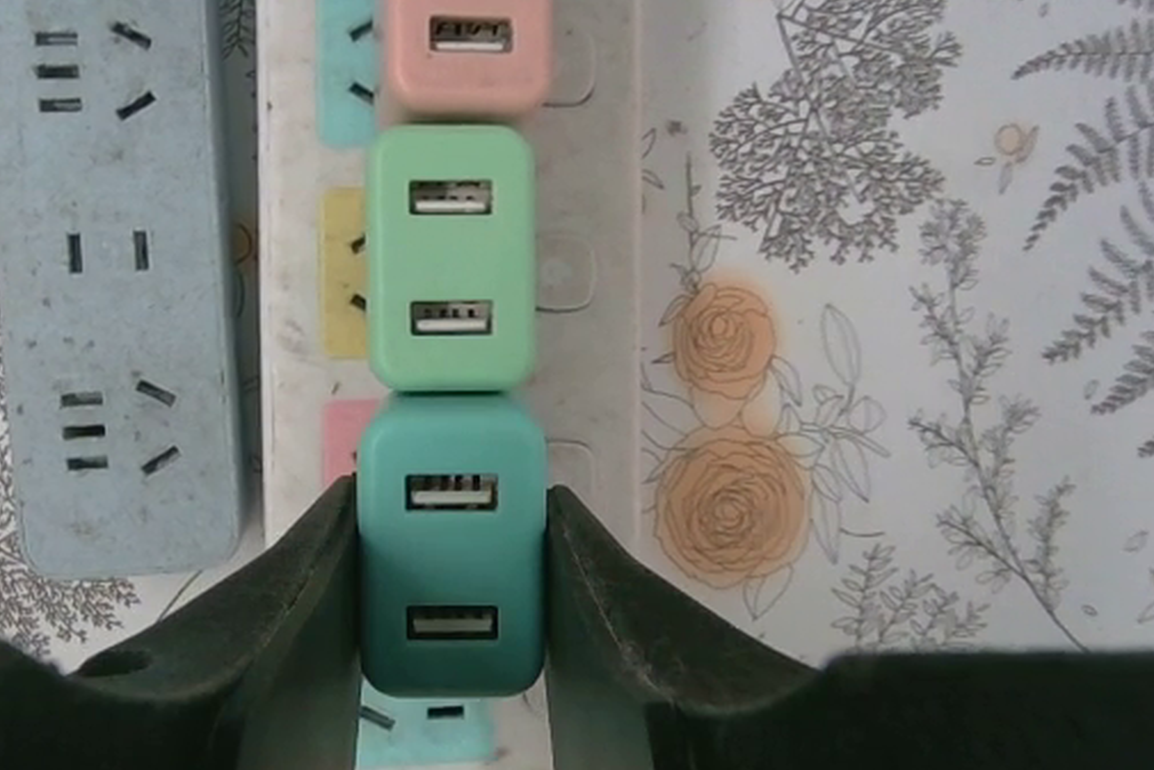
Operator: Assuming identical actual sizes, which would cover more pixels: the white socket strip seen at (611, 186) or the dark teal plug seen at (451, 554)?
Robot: the dark teal plug
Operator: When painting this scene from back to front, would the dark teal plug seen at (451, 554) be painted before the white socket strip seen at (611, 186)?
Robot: no
